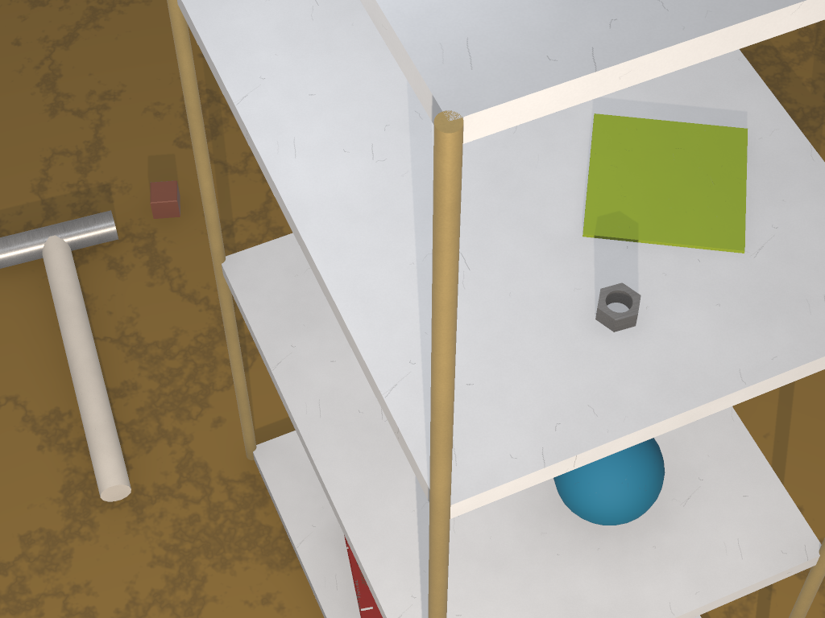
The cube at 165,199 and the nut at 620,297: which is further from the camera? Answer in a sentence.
I think the cube.

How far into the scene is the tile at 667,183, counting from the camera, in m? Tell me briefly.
Roughly 0.83 meters from the viewpoint.

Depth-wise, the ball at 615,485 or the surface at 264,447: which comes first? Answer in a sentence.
It looks like the ball at 615,485 is nearer.

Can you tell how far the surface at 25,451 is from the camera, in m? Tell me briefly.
Close to 1.35 meters.

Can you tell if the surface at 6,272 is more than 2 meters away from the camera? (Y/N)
N

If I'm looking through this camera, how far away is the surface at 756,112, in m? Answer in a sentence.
I'd say 0.86 meters.

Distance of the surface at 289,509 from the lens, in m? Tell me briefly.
Close to 1.31 meters.

